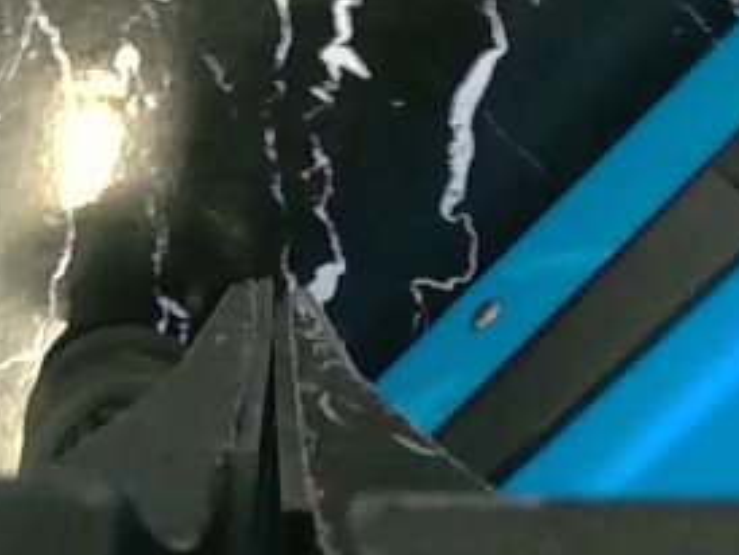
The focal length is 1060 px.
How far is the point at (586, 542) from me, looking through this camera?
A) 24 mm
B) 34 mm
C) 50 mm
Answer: B
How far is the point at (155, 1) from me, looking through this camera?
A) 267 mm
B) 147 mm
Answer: A
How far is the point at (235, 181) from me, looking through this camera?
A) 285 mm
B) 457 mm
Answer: A
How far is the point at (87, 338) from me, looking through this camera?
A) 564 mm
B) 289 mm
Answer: B
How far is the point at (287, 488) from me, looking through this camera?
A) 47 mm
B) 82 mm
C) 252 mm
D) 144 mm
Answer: B
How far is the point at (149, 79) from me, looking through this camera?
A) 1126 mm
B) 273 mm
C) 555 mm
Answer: B
